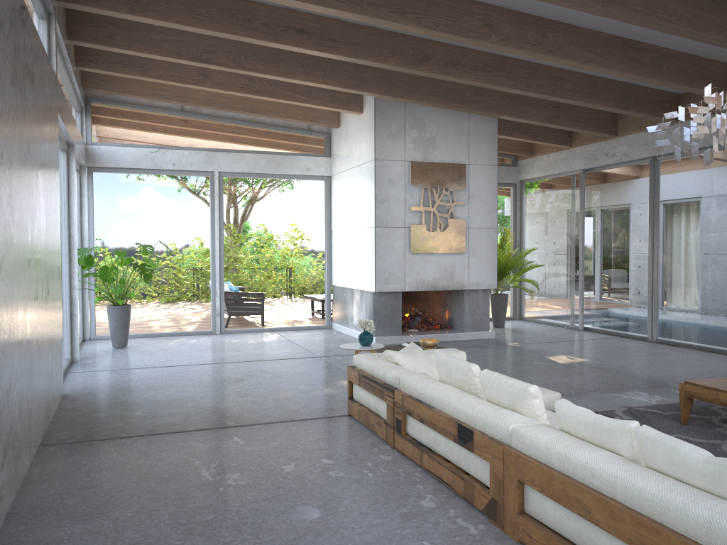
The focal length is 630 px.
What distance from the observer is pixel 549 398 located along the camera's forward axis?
15.6 ft

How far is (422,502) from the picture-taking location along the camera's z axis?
3.42m

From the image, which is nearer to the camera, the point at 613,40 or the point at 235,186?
the point at 613,40

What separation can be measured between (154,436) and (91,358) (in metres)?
3.98

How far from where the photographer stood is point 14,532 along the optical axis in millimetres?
3066

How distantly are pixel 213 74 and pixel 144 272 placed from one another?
287 cm

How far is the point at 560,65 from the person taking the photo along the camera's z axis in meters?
7.88

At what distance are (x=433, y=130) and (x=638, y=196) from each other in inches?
130

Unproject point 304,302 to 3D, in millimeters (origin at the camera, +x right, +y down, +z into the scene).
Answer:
(-1033, 526, 10970)

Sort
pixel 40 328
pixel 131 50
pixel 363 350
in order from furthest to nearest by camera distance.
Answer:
pixel 131 50
pixel 363 350
pixel 40 328

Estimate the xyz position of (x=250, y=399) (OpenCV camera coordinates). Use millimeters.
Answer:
(-1047, 1171, 5819)

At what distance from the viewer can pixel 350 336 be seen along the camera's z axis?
395 inches

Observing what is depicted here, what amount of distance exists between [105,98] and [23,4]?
20.0 ft

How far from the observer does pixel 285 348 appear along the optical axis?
8.82 m

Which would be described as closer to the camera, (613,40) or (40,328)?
(40,328)

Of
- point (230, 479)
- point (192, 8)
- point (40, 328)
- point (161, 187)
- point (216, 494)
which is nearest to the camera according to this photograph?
point (216, 494)

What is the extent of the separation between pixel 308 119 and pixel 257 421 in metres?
6.41

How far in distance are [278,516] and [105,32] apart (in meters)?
6.18

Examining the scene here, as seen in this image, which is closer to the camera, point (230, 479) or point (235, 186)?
point (230, 479)

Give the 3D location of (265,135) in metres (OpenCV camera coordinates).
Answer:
(-1.65, -2.32, 10.64)

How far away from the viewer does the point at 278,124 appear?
10.7 m

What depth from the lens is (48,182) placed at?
5.18m

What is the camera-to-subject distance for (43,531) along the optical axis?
10.1ft
